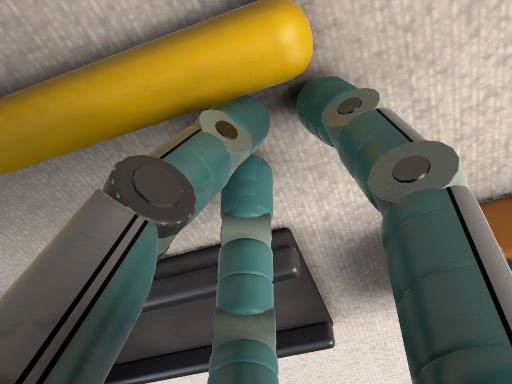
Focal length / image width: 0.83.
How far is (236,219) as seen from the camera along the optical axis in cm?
14.0

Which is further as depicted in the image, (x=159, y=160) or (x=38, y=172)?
(x=38, y=172)

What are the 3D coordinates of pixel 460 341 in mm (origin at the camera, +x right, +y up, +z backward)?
(27, -20, -56)

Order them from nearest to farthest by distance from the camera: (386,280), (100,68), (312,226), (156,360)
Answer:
(100,68) → (312,226) → (386,280) → (156,360)

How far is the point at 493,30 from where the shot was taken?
0.13m

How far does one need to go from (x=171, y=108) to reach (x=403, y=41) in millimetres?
72

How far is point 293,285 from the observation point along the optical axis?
0.685 feet

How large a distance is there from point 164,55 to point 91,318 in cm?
7.6

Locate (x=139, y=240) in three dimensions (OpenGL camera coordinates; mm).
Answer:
(-20, -8, -73)

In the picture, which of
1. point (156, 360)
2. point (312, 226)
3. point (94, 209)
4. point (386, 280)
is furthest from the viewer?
point (156, 360)

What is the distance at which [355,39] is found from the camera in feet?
0.42

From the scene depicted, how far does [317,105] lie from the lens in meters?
0.12

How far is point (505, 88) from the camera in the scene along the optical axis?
0.14m

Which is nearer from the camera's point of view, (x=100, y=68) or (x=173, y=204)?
(x=173, y=204)

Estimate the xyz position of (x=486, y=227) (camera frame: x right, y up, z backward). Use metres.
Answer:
(0.037, -0.006, -0.069)

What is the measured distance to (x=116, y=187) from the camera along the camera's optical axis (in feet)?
0.26

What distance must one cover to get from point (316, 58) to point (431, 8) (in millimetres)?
35

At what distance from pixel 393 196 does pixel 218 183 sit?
0.136ft

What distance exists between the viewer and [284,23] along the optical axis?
10.7cm

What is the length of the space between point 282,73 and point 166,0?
0.04m

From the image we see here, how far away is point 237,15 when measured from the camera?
4.36 inches

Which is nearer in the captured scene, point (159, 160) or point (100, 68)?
point (159, 160)
